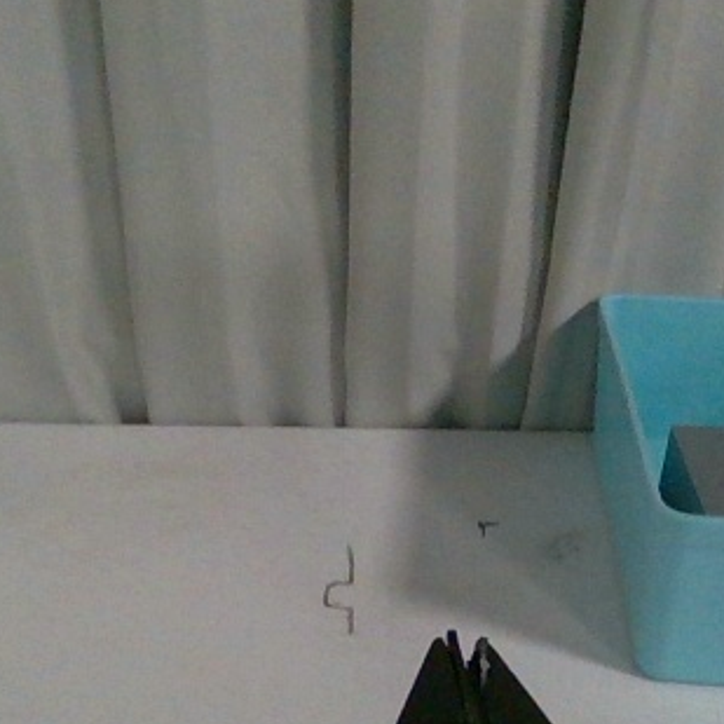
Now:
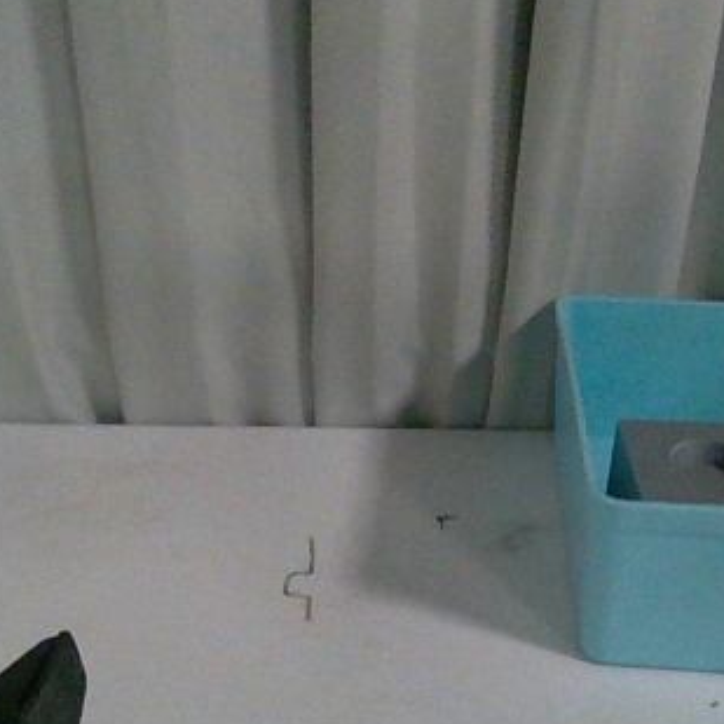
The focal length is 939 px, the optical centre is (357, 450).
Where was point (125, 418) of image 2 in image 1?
[149, 417]
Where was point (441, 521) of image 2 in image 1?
[483, 527]
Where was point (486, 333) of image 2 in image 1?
[525, 332]
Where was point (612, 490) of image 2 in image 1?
[671, 502]
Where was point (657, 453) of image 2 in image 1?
[715, 462]
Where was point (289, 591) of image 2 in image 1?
[329, 602]
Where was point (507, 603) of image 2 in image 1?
[555, 615]
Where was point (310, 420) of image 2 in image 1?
[341, 420]
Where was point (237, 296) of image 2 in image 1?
[269, 293]
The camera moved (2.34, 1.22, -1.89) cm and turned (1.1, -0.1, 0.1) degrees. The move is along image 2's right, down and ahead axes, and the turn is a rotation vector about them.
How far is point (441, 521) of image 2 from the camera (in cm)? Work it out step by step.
In image 1: (483, 527)
Lens distortion: small
With the camera's turn undone = (483, 527) rotated by (-1.1, 0.1, -0.1) degrees = (485, 545)
Shift in x = 485 - 441 = 44 px
Pixels from centre = 485 - 357 = 128 px
Depth = (focal length * move right - pixels from centre * move ahead) / shift = (939 * 2.34 - 128 * (-1.89)) / 44 = (2197.26 - (-241.92)) / 44 = 2439.18 / 44 = 55.4 cm
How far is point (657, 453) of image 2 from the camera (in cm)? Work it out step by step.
In image 1: (715, 462)
Lens distortion: small
With the camera's turn undone = (715, 462) rotated by (-1.1, 0.1, -0.1) degrees = (717, 479)
Shift in x = 717 - 657 = 60 px
Pixels from centre = 717 - 357 = 360 px
Depth = (focal length * move right - pixels from centre * move ahead) / shift = (939 * 2.34 - 360 * (-1.89)) / 60 = (2197.26 - (-680.4)) / 60 = 2877.66 / 60 = 48.0 cm
